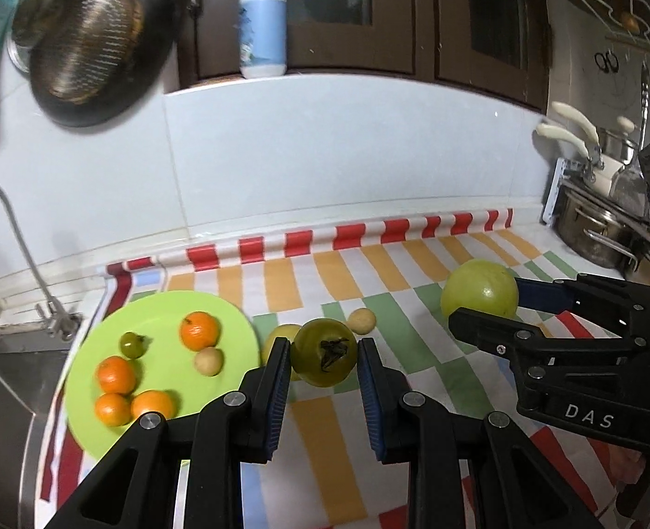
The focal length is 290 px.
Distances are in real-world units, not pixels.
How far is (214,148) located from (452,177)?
1.228 feet

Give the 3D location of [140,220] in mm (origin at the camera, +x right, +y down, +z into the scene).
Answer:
(-261, -65, 341)

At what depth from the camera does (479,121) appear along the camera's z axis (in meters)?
0.387

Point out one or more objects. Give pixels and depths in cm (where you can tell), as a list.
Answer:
- small pale yellowish round fruit (209, 360): 22.9 cm
- round lime-green plastic plate (94, 422)
- tiny green fruit (132, 345): 23.6 cm
- dark dried calyx (328, 353): 10.8 cm

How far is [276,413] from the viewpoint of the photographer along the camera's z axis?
80 millimetres

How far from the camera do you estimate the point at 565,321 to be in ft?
0.912

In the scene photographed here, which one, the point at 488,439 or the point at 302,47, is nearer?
the point at 488,439

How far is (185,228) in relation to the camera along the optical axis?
1.213 feet

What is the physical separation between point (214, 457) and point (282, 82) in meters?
0.366

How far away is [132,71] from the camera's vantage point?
0.209 metres

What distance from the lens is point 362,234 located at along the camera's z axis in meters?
0.422

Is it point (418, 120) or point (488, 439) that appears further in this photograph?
point (418, 120)

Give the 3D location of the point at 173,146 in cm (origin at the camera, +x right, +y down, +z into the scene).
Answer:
(-19.1, -15.1, 30.4)

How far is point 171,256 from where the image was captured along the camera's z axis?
0.355 metres

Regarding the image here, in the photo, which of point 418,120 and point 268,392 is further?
point 418,120

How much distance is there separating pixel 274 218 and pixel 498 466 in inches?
15.28

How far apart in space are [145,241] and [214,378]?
0.248m

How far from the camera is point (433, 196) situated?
448 millimetres
